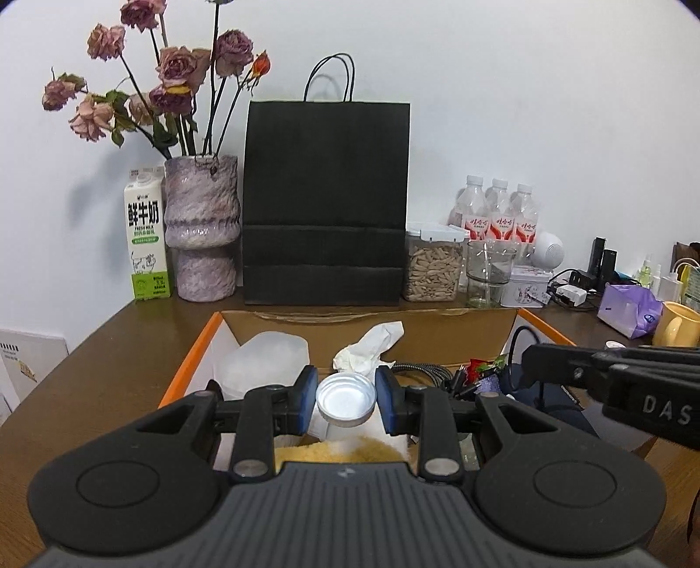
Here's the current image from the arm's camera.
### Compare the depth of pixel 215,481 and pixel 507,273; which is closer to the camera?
Pixel 215,481.

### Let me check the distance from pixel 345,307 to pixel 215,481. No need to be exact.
Roughly 47 cm.

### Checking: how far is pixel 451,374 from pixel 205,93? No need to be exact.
Roughly 59 cm.

